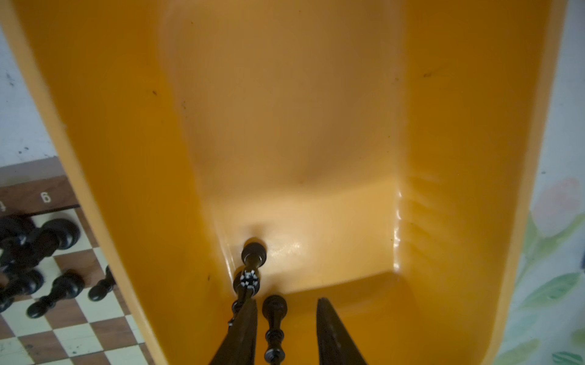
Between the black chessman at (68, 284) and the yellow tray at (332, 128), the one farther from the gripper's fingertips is the black chessman.
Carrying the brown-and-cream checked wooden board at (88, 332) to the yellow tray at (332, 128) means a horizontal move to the right in the frame.
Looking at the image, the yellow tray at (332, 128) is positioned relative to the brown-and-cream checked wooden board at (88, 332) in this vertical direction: up.
